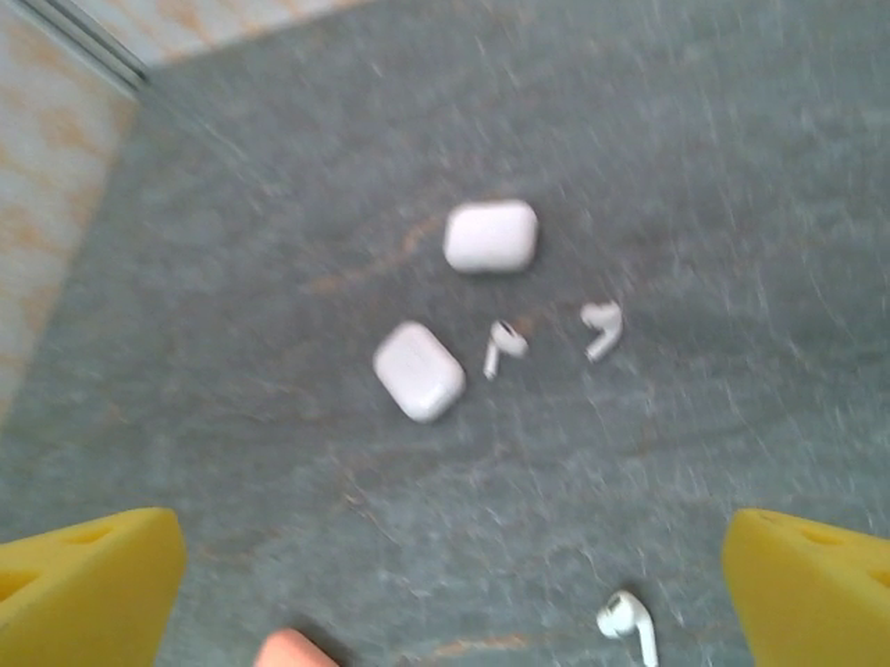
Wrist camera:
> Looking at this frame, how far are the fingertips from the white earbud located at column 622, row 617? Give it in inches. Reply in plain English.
The gap between the jaw tips and the white earbud located at column 622, row 617 is about 7.7in.
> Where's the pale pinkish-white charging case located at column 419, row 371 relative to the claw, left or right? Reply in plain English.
In this image, the pale pinkish-white charging case located at column 419, row 371 sits on the gripper's left.
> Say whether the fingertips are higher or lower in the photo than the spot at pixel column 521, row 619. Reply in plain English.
In the photo, the fingertips appear higher than the spot at pixel column 521, row 619.
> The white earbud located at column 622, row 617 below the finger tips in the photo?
Yes.
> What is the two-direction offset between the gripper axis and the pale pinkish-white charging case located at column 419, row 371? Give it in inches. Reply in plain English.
In gripper coordinates, pointing the fingers straight at the pale pinkish-white charging case located at column 419, row 371 calls for a shift of 0.8in to the left and 3.7in down.
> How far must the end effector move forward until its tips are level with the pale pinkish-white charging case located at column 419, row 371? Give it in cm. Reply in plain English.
Depth-wise, along the approach, the pale pinkish-white charging case located at column 419, row 371 lies in front of the fingers by 21.5cm.
